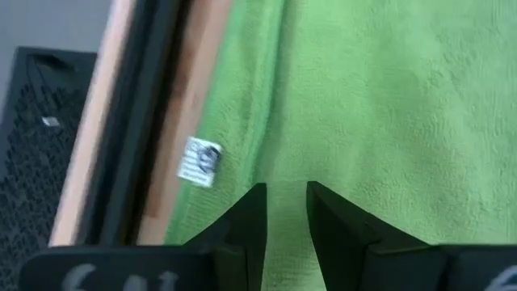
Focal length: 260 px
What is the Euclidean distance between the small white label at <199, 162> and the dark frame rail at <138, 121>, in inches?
1.4 in

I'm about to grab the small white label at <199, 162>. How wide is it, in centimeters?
1.7 cm

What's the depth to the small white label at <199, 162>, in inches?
5.0 in

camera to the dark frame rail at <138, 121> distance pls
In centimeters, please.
12.5 cm

